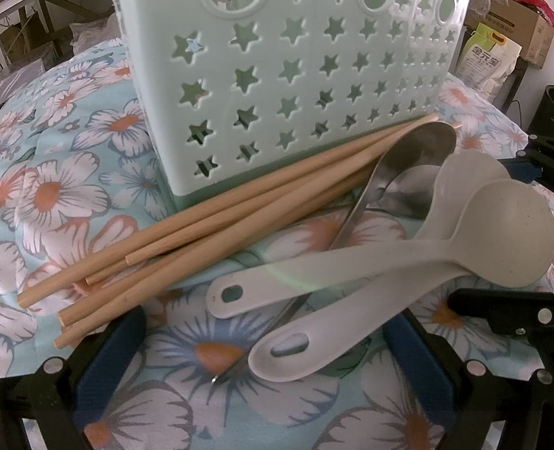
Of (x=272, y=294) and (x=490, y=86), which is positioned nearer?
(x=272, y=294)

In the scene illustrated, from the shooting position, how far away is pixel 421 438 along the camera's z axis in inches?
3.32

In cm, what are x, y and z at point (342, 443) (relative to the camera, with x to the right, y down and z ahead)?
(2.6, 8.4, 8.6)

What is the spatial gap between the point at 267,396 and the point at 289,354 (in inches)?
0.77

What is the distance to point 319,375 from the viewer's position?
0.10m

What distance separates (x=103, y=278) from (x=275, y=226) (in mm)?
83

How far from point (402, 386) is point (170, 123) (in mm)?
140

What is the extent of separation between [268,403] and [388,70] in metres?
0.17

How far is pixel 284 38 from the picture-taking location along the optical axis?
3.62 inches

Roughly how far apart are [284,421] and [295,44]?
144mm

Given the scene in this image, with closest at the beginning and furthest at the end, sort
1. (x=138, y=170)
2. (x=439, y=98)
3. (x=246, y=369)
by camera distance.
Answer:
(x=246, y=369) < (x=138, y=170) < (x=439, y=98)

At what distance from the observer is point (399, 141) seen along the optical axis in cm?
15.2

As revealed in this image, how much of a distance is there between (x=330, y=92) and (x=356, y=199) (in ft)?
0.19

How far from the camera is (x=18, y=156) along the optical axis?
0.15 metres

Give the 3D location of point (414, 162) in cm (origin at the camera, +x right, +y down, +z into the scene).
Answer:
(8.9, -4.0, 16.7)

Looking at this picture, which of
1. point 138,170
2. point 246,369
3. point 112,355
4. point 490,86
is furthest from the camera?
point 490,86

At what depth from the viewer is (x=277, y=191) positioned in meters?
0.14

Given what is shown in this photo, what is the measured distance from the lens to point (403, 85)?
0.15 metres

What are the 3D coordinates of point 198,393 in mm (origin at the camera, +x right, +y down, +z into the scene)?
(-30, 65, 95)

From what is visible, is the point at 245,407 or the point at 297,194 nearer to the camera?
the point at 245,407

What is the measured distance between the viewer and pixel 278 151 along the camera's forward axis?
0.14 m

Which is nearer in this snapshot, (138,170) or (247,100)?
(247,100)

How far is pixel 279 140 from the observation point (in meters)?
0.13
